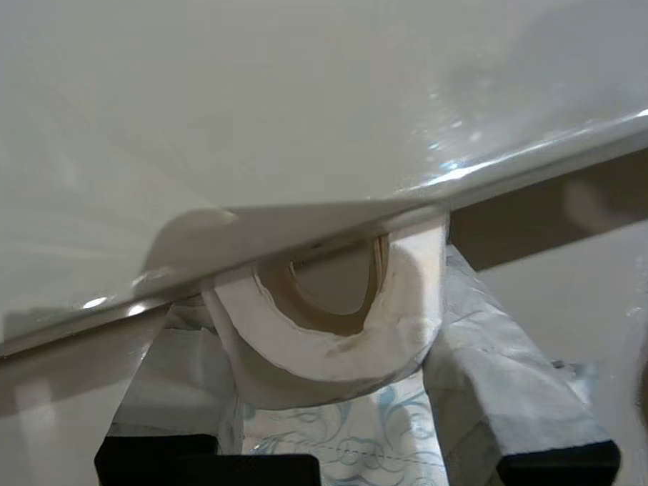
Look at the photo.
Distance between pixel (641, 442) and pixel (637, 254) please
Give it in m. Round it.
0.10 m.
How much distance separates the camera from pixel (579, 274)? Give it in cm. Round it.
28 cm.
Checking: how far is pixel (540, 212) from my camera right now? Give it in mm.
287 mm.
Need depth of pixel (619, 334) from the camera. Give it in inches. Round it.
11 in.
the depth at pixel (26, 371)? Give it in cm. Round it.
29 cm.
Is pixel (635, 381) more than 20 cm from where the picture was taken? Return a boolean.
True
